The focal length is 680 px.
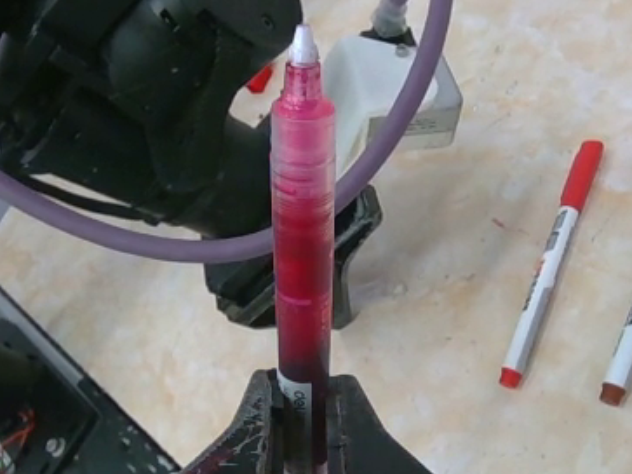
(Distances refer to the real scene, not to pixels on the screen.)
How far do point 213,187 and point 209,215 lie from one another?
15 millimetres

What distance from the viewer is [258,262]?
0.33m

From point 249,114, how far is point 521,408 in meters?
0.35

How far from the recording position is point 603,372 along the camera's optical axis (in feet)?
1.02

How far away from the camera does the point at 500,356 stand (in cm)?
34.4

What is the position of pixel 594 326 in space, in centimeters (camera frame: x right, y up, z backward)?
(13.5, -4.4, -32.4)

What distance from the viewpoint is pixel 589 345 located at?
0.32 meters

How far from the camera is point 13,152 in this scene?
0.27m

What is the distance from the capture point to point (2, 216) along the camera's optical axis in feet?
2.46

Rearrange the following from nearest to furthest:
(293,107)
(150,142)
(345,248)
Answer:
1. (293,107)
2. (150,142)
3. (345,248)

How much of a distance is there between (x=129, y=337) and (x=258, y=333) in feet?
0.43

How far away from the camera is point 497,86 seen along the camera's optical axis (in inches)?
17.29

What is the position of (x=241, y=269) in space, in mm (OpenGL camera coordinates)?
(-36, -16, -330)

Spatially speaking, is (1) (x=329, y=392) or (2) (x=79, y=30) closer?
(1) (x=329, y=392)

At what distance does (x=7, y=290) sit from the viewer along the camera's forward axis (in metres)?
0.67

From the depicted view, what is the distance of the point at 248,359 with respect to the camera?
1.446 feet

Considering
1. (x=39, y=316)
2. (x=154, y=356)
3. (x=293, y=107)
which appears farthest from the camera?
(x=39, y=316)

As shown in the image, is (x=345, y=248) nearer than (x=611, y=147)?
Yes

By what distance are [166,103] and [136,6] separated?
0.04 meters

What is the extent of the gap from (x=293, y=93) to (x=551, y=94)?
1.156ft

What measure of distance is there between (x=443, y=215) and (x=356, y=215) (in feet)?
0.38

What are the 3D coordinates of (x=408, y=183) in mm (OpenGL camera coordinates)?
(59, 33, -441)

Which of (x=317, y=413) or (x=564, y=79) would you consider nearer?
(x=317, y=413)
